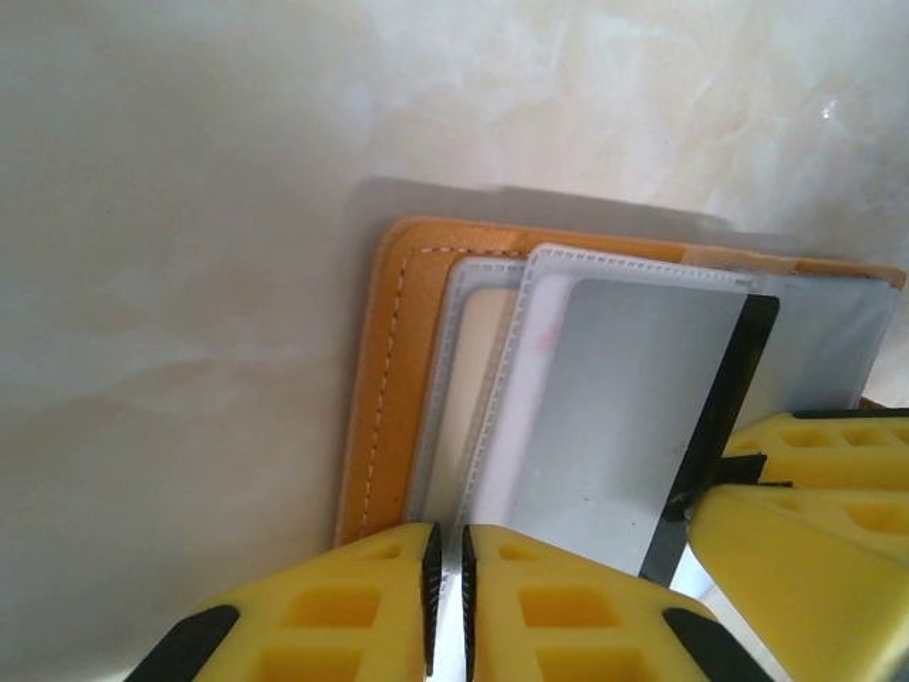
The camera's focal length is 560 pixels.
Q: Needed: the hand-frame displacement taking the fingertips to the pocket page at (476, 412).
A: right: 0.4cm / up: 2.2cm / forward: 0.8cm
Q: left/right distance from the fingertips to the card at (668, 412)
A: right: 4.6cm
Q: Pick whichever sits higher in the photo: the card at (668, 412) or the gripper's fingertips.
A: the card at (668, 412)
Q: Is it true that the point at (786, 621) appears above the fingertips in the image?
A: no
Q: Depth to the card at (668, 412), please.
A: 11.6cm
